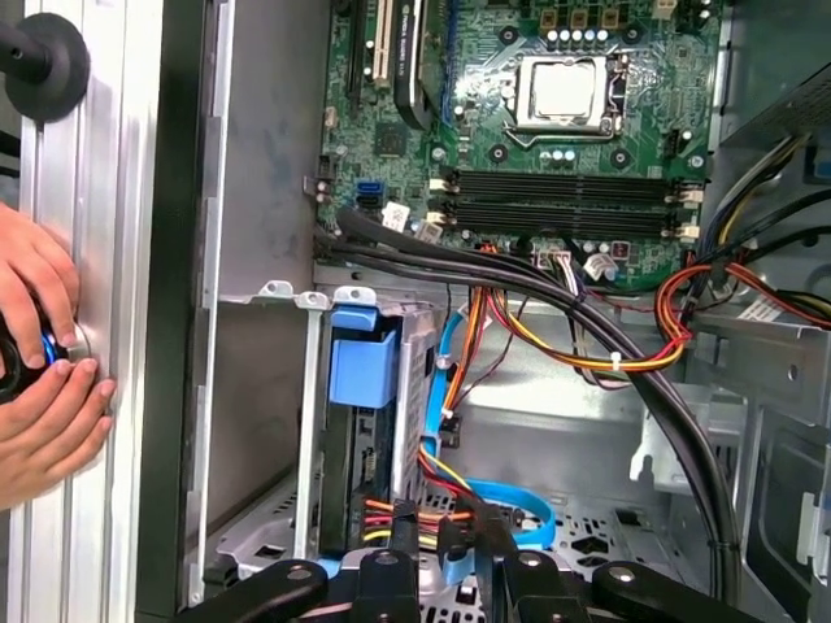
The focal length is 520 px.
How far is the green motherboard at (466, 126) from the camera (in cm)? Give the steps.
Real size: about 24.1 cm
Opposite edges: (326, 114), (706, 147)
Size in pixels = sqrt((706 - 326)^2 + (147 - 114)^2) = 381 px
Depth = focal length * real size / size in pixels = 520 * 24.1 / 381 = 32.9 cm
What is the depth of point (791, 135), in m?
0.286
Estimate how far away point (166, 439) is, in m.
0.205
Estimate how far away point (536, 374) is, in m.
0.348
